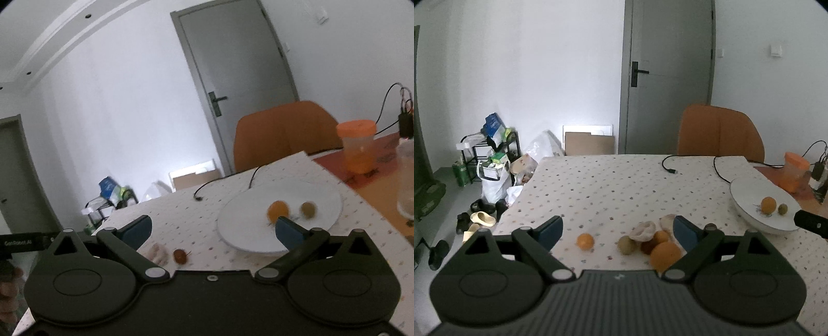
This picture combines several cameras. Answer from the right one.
the green fruit located at x=782, y=209 depth from viewpoint	30.5 centimeters
closer to camera (the kiwi located at x=627, y=245 vs the white plate located at x=747, y=192)	the kiwi
sensor-to-spot at pixel x=709, y=289 distance	4.8 centimeters
the spot at pixel x=579, y=306 depth (from camera)	4.3 centimeters
the bench located at x=610, y=186 to the spot at pixel x=607, y=220 straight line	11.3 centimeters
